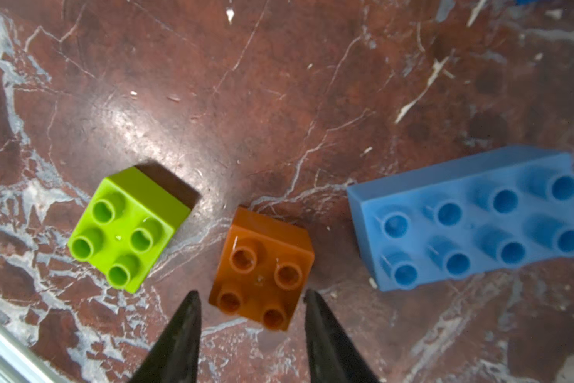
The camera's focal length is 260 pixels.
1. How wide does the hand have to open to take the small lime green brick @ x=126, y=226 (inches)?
1 inch
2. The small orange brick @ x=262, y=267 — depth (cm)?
9 centimetres
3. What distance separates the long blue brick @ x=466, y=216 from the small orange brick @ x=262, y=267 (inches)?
3 inches
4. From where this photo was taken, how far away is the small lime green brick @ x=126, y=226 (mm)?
96 millimetres
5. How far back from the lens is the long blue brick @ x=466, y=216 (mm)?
84 millimetres
